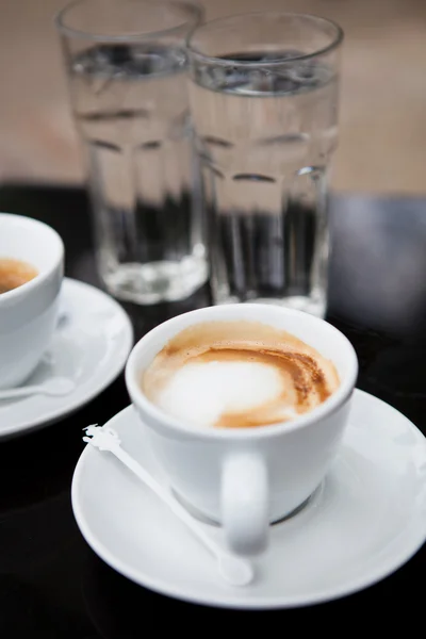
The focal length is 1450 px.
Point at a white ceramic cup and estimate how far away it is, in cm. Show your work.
Location: (256, 453)
Edges: (230, 546), (281, 308)
Size in pixels = √((281 - 230)² + (546 - 308)²) = 243 px
Real size ≈ 8.7 cm
Distance from the camera = focal length × real size / size in pixels = 1450 × 8.7 / 243 = 51.9 cm
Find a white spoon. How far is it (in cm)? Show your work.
Location: (224, 558)
Edges: (87, 426), (249, 582)
Size in pixels = √((249 - 87)² + (582 - 426)²) = 225 px
Real size ≈ 8.4 cm
Distance from the camera = focal length × real size / size in pixels = 1450 × 8.4 / 225 = 54.1 cm
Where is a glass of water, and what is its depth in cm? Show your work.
Location: (267, 153)
Edges: (263, 13), (272, 302)
Size in pixels = √((272 - 263)² + (302 - 13)²) = 289 px
Real size ≈ 14.3 cm
Distance from the camera = focal length × real size / size in pixels = 1450 × 14.3 / 289 = 71.7 cm
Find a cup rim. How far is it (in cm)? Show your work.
Location: (240, 431)
Edges: (129, 391), (355, 382)
Size in pixels = √((355 - 129)² + (391 - 382)²) = 226 px
Real size ≈ 8.0 cm
Distance from the camera = focal length × real size / size in pixels = 1450 × 8.0 / 226 = 51.3 cm
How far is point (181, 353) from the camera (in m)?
0.58
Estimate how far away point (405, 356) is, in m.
0.69
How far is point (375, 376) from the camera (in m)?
0.67
